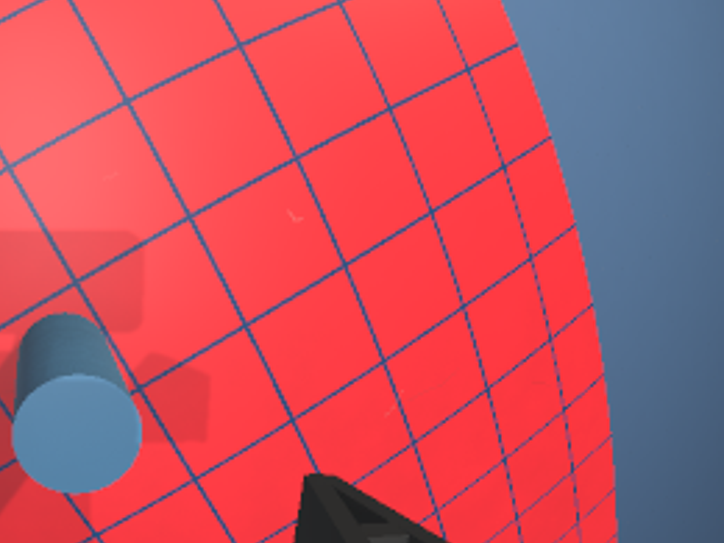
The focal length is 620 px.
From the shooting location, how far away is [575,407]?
1.313ft

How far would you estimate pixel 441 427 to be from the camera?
1.119ft

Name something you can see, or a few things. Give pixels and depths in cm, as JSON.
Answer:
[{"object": "cylinder", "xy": [73, 407], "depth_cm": 16.0}]

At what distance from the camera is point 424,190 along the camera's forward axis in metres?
0.309

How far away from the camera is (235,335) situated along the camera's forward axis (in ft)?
0.886

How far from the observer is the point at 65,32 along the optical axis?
0.214 m

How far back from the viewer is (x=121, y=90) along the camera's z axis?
229 millimetres

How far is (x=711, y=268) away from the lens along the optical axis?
6.881 feet
